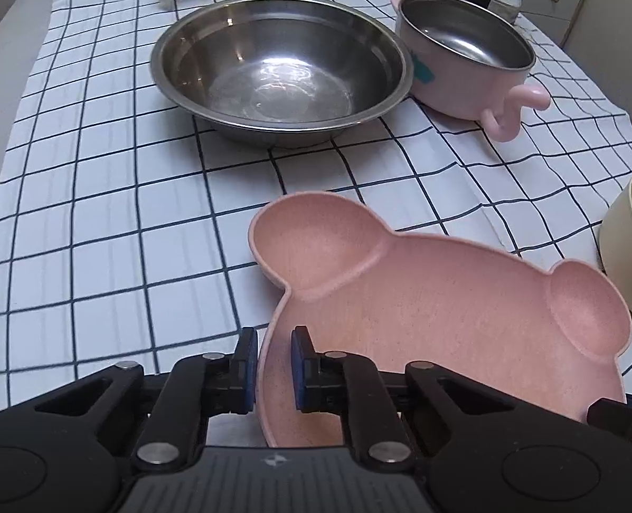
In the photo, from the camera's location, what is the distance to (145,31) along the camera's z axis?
34.5 centimetres

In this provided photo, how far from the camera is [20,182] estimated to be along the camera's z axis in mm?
236

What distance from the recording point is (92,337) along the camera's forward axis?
192 millimetres

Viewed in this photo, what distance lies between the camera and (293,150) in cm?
27.3

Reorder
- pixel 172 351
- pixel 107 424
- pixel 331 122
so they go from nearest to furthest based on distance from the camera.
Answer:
pixel 107 424 < pixel 172 351 < pixel 331 122

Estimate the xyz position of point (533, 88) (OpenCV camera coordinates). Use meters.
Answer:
(0.157, -0.116, 0.231)

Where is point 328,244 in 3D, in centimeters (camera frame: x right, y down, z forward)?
(0.6, -0.6, 20.9)

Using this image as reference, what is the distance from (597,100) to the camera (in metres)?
0.38

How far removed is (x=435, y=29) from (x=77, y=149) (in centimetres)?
33.3

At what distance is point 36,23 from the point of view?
36.1 cm

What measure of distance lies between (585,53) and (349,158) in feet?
3.77

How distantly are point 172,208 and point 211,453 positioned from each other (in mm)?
205

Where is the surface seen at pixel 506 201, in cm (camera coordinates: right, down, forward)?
(14.4, -4.0, 27.1)

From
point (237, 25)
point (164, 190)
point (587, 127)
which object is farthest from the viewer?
point (587, 127)

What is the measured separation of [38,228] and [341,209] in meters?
0.20

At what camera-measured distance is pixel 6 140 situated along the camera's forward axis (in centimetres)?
25.5

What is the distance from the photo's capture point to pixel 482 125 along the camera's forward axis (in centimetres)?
28.7

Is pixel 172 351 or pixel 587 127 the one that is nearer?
pixel 172 351

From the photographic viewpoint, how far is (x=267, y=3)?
29.6cm

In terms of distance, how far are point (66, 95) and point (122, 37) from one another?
104 millimetres

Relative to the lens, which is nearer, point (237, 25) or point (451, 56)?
point (451, 56)

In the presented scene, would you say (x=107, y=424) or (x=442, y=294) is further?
(x=442, y=294)

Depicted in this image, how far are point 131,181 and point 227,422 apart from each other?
0.563 feet
